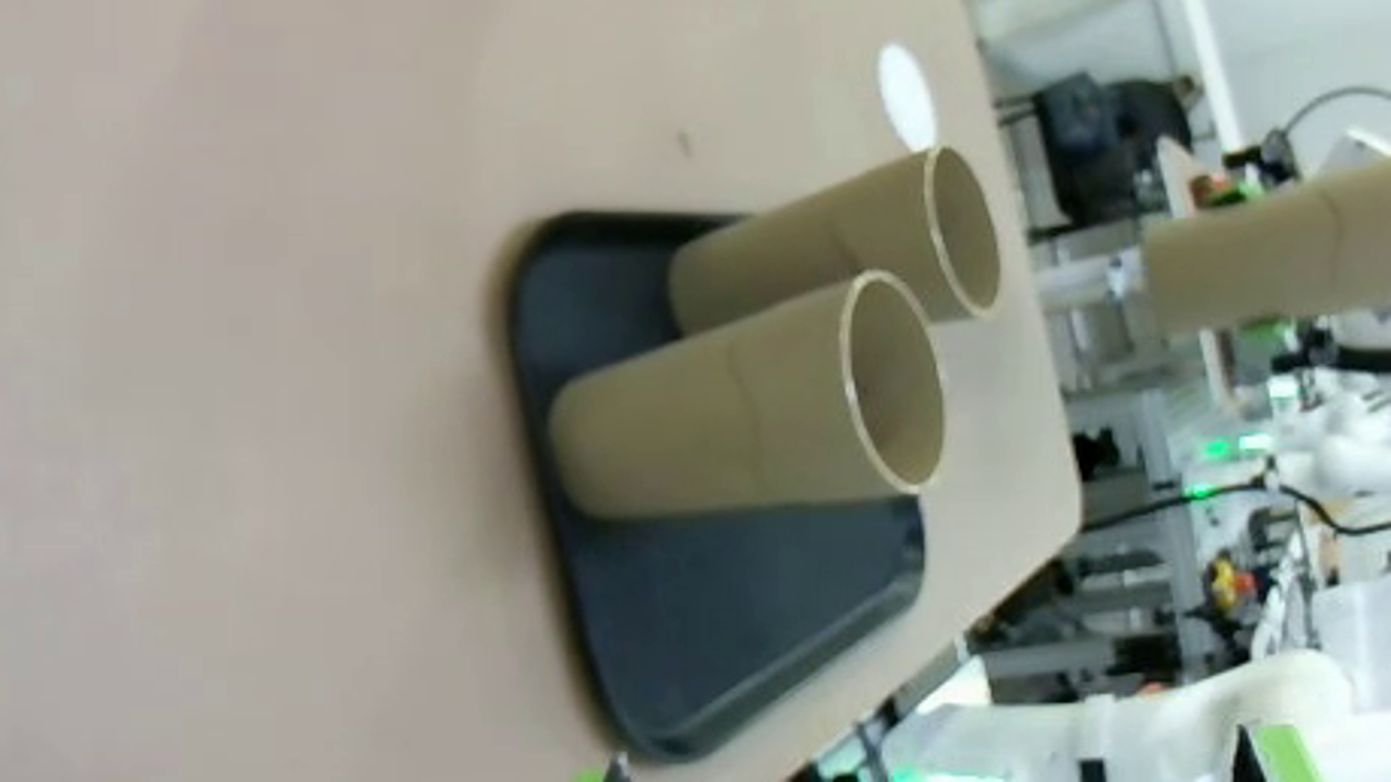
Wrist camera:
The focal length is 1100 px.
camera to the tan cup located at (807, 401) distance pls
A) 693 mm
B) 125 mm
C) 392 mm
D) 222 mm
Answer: C
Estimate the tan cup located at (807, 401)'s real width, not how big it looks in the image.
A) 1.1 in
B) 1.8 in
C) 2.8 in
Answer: C
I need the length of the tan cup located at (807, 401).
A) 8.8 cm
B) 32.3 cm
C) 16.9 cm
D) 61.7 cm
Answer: C
